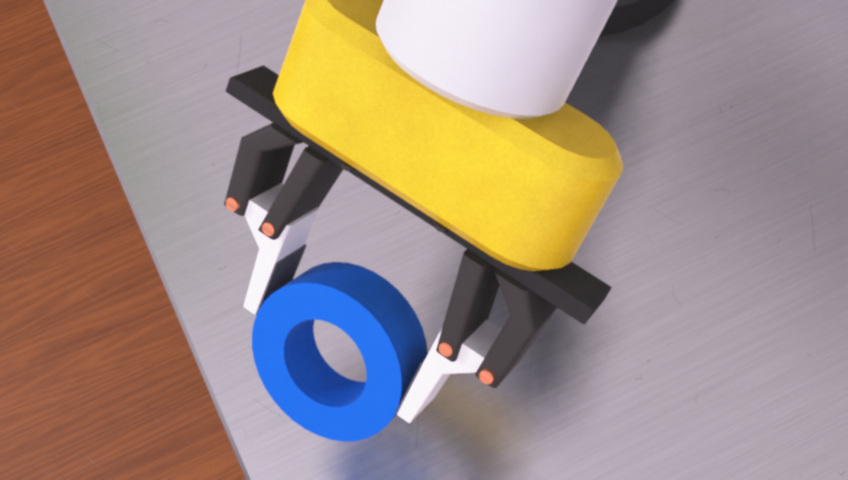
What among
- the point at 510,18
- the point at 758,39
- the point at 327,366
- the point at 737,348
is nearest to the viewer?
the point at 510,18

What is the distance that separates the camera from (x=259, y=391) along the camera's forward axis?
0.517 meters

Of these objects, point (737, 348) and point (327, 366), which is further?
point (737, 348)

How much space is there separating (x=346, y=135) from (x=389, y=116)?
1.6cm

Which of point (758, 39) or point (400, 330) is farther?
point (758, 39)

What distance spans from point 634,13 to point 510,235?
29.5 centimetres

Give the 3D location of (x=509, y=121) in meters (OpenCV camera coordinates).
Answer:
(0.023, -0.032, 0.296)

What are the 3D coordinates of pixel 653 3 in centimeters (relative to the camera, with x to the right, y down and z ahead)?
(11.8, -12.1, 56.3)

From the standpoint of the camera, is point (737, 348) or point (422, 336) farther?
point (737, 348)

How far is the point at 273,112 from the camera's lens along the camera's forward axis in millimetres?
338

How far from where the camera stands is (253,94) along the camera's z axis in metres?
0.339

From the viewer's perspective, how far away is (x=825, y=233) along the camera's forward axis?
540 mm

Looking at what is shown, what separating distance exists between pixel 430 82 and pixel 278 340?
0.122 m

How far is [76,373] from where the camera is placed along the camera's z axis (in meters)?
1.333

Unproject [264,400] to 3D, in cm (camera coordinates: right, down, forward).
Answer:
(-7.5, 7.5, 51.5)

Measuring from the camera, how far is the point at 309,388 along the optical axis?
37.5 centimetres

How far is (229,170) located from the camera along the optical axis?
1.826 feet

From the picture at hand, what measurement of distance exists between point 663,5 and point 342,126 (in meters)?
0.311

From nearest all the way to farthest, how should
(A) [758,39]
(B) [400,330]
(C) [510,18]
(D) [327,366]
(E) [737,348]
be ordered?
(C) [510,18]
(B) [400,330]
(D) [327,366]
(E) [737,348]
(A) [758,39]

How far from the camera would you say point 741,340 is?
522 mm

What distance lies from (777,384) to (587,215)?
25.4cm

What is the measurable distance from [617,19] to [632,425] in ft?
0.677

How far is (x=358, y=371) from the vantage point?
51.9cm
